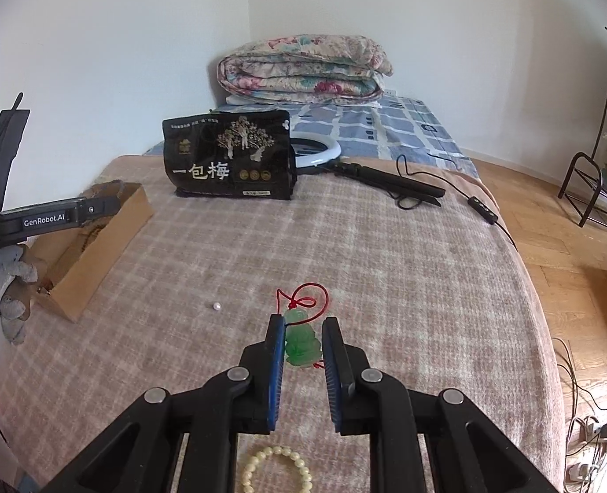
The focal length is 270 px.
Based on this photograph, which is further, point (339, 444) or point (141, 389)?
point (141, 389)

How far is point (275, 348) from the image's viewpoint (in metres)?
0.087

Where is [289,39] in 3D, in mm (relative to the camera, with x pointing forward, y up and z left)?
(887, 865, 55)

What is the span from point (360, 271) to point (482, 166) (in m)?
1.584

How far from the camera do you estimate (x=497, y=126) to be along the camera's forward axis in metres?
1.259

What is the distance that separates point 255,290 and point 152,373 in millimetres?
153

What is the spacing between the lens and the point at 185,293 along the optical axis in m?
0.305

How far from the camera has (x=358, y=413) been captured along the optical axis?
6.3 centimetres

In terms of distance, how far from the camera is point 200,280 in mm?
322

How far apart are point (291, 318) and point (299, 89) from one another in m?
1.133

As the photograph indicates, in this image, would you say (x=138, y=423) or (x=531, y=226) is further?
(x=531, y=226)

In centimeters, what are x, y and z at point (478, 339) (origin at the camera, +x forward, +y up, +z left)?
(24.4, -10.3, -19.7)

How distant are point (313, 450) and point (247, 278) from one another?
209 mm

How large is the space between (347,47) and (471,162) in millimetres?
659

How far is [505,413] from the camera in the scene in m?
0.175

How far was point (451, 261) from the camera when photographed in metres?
0.335

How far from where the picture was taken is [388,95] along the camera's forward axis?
1.303 m

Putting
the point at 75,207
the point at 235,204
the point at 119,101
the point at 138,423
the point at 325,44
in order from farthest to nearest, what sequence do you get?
the point at 325,44
the point at 119,101
the point at 235,204
the point at 75,207
the point at 138,423

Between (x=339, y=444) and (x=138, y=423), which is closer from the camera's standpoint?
(x=138, y=423)

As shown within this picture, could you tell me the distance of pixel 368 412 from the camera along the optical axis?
63 mm

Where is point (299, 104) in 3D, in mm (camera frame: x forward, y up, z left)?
(1047, 610, 17)

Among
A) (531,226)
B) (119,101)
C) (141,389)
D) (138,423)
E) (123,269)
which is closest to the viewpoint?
(138,423)

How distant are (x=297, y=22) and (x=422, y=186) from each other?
1.377 meters
